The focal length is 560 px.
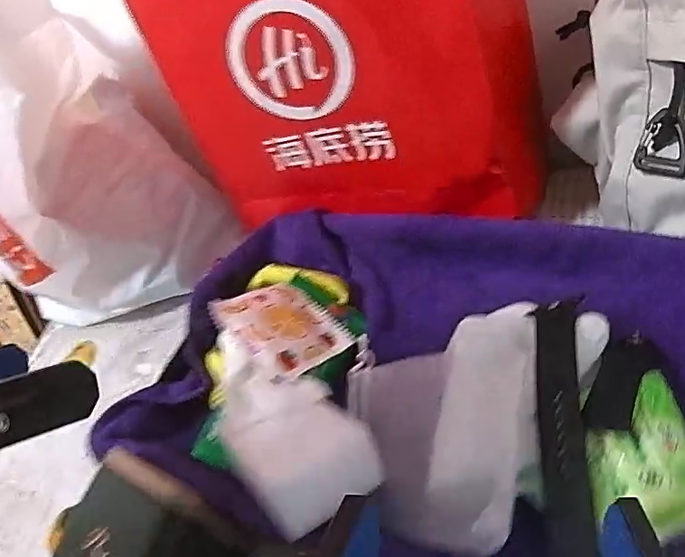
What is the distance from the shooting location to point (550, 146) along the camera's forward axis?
0.395 m

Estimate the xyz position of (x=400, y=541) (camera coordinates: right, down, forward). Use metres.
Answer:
(0.020, 0.106, 0.208)

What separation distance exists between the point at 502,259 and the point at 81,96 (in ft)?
1.124

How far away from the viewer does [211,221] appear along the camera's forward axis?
45.8 centimetres

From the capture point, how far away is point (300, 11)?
0.956 feet

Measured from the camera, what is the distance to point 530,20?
36.3 centimetres

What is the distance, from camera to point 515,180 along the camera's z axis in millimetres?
334

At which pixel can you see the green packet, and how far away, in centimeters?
(647, 459), 18.3 centimeters

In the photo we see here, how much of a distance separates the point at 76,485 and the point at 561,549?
1.126 feet

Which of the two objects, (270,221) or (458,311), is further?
(270,221)

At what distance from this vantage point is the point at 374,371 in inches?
11.03

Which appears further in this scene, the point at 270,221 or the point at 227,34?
the point at 270,221

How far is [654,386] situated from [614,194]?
0.438ft

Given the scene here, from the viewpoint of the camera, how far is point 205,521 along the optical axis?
0.784 feet

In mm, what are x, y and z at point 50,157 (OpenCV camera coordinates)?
(-218, -93, 362)

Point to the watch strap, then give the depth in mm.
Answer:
(561, 423), 205 mm

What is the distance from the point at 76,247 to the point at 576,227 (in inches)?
13.95

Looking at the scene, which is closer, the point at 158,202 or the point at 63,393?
the point at 63,393

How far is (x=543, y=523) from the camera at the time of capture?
0.658 ft
